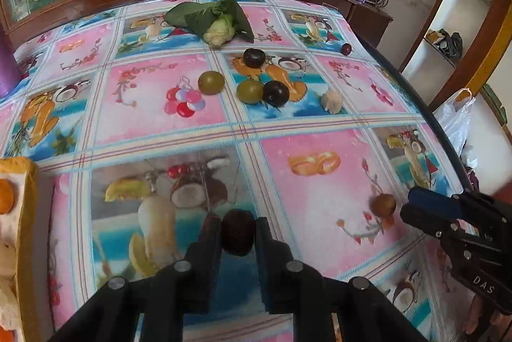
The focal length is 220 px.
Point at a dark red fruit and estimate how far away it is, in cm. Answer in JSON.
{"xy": [237, 231], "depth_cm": 11.0}
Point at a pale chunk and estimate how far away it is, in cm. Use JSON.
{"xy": [333, 100], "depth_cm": 20.5}
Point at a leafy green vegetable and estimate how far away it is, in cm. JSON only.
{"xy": [217, 16], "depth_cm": 23.1}
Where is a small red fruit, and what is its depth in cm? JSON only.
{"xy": [347, 49], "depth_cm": 30.1}
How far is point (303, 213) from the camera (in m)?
0.156
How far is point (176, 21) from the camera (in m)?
0.269
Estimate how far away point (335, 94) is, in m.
0.212
